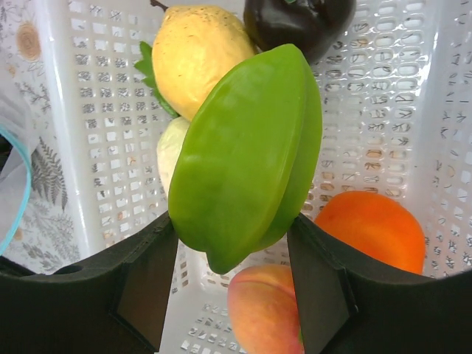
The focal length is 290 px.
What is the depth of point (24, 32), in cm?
32.8
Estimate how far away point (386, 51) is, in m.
0.195
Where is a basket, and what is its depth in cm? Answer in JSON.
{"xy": [394, 77], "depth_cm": 19.6}
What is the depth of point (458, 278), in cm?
3.9
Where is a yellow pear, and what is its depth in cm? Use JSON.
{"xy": [202, 40], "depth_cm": 16.7}
